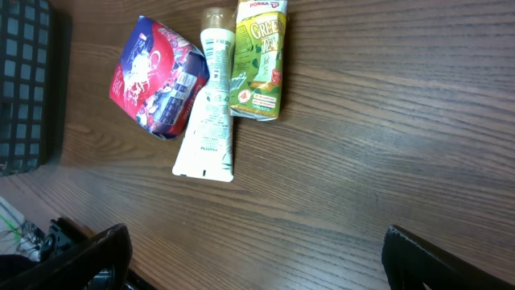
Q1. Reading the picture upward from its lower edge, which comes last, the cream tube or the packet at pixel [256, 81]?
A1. The packet

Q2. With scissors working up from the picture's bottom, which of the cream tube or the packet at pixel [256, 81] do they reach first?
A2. The cream tube

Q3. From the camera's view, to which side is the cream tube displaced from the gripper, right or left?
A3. Left

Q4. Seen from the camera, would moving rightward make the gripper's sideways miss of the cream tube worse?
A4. Yes

